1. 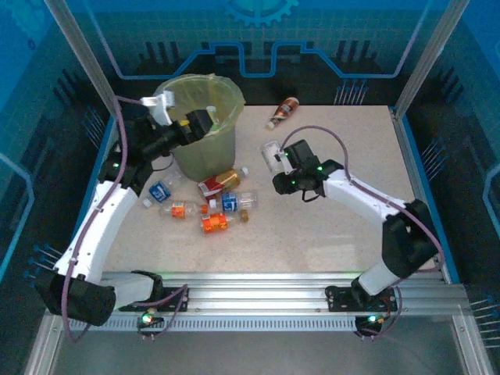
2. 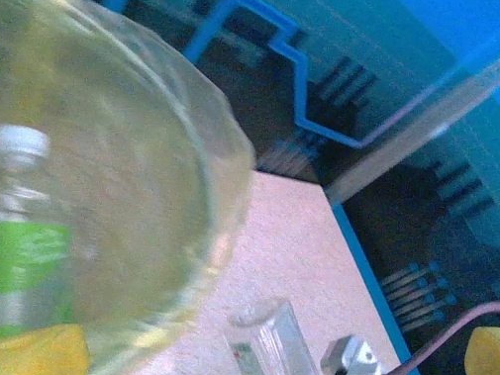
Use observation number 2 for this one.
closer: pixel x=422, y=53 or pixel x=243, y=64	pixel x=243, y=64
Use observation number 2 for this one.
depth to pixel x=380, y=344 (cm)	73.6
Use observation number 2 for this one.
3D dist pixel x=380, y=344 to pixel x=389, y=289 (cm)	15.6
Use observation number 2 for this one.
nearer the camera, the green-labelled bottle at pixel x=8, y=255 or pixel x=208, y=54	green-labelled bottle at pixel x=8, y=255
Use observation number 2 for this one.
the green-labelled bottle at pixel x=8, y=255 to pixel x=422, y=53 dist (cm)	67.9
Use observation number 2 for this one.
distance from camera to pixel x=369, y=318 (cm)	76.6
